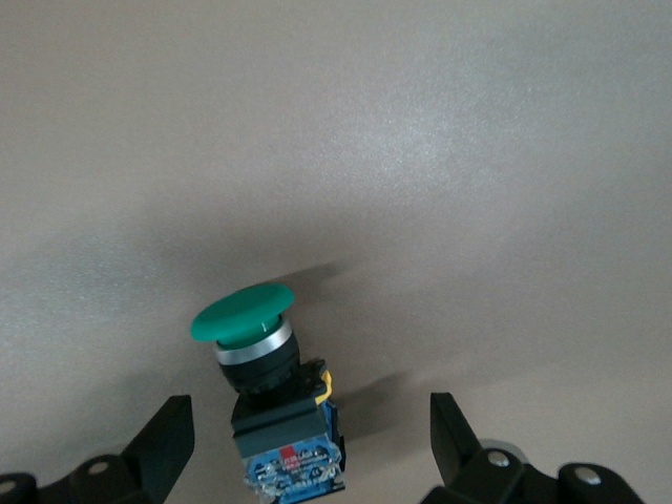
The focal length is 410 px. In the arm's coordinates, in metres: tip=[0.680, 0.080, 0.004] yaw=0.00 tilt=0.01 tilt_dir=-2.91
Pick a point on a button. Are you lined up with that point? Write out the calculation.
Button: pixel (267, 394)
Going straight down, the gripper lands at: (311, 401)
Gap right in the image ≈ -0.015 m
Gap up in the image ≈ 0.011 m
Image right, in the arm's axes = (cos(yaw), sin(yaw)) = (cos(0.00), sin(0.00)) = (1.000, 0.000)
Image up, in the arm's axes = (-sin(yaw), cos(yaw)) = (0.000, 1.000)
Move = gap right × image right + gap up × image up = -0.015 × (1.000, 0.000) + 0.011 × (0.000, 1.000) = (-0.015, 0.011) m
New position = tip + move = (0.680, 0.080) + (-0.015, 0.011) = (0.665, 0.091) m
Distance to move = √((-0.015)² + 0.011²) = 0.019 m
Lined up (within 0.02 m)? 0.019 < 0.02, so yes
